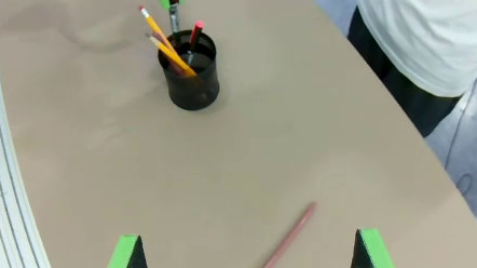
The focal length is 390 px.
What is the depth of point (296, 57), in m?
0.65
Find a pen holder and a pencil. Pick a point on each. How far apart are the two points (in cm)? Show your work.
Pen holder: pixel (191, 93), depth ≈ 56.8 cm
Pencil: pixel (311, 208), depth ≈ 54.1 cm
Difference in the image plane ≈ 23.7 cm
Depth difference = 56.8 - 54.1 = 2.7 cm
Total distance = sqrt(difference in the image plane^2 + depth difference^2) = sqrt(23.7^2 + 2.7^2) = 23.9 cm
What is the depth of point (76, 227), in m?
0.53
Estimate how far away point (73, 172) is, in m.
0.56
